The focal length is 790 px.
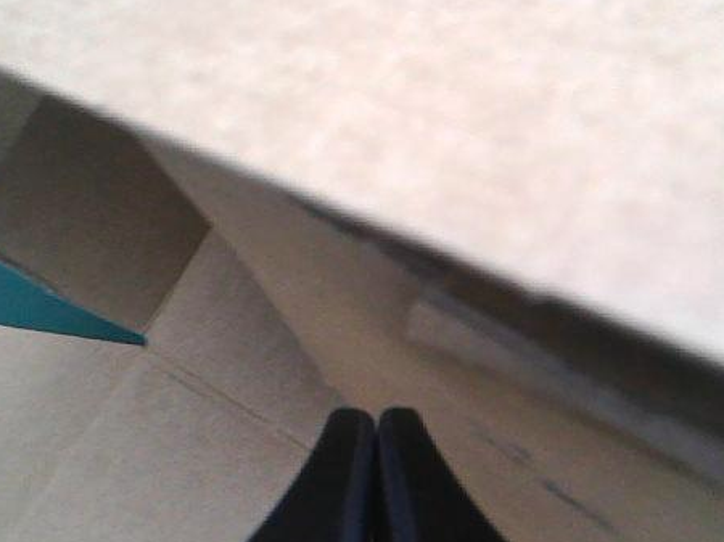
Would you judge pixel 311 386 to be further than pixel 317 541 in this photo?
Yes

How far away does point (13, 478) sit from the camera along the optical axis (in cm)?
33.8

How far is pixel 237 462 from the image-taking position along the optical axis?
0.980ft

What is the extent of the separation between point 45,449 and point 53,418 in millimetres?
13

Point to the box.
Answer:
(496, 53)

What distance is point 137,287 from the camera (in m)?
0.324

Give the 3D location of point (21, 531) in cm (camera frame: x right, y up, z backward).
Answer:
(-13.8, -10.6, -32.8)

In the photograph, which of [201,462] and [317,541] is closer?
[317,541]

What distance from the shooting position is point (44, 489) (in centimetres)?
33.1

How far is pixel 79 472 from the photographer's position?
32.6 cm

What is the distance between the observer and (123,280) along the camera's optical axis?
31.8cm

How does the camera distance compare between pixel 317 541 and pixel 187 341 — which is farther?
pixel 187 341

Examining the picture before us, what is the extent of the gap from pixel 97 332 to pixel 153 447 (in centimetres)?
6.3

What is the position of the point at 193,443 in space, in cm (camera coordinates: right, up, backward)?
(-6.5, -6.6, -30.9)

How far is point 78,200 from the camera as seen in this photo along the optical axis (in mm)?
290

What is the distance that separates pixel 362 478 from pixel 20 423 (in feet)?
0.960

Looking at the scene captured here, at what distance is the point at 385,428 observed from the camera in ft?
0.361

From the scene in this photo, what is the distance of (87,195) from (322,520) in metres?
0.234
